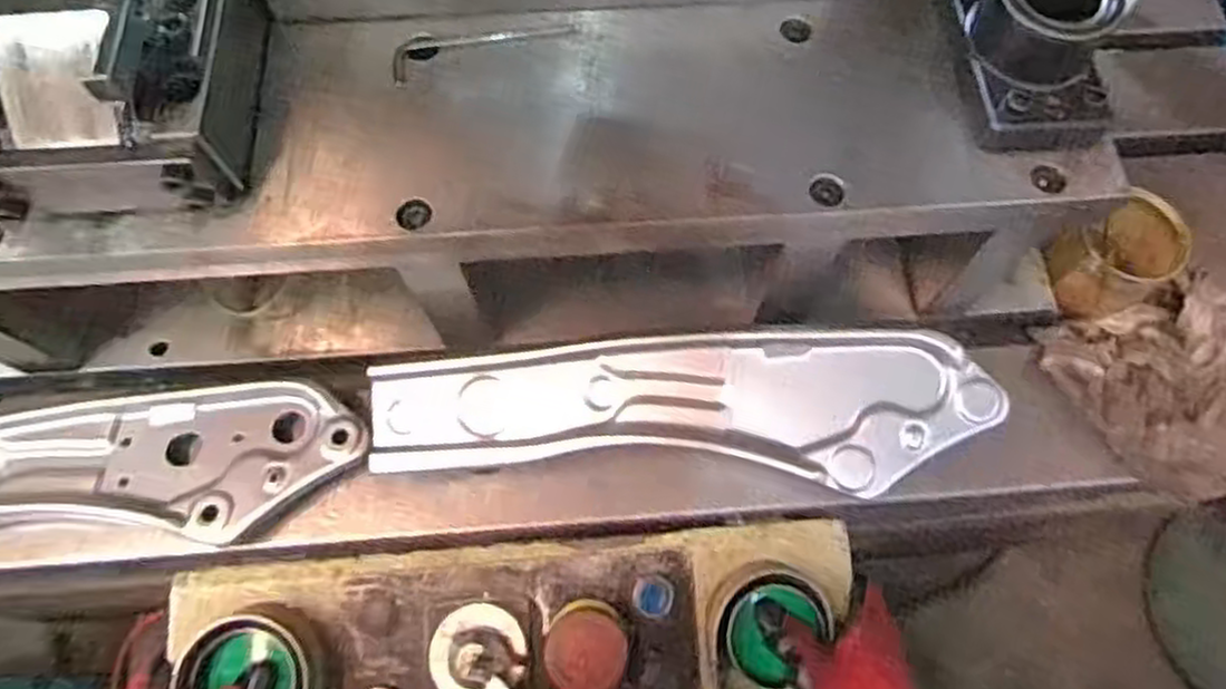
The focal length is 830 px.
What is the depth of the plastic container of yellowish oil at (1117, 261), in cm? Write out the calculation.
Edge pixels: (1056, 304), (1188, 225)
Real size ≈ 12.5 cm
Size in the image = sqrt((1188 - 1056)^2 + (304 - 225)^2) = 154 px
Distance from the camera = focal length * real size / size in the image = 830 * 12.5 / 154 = 67.4 cm
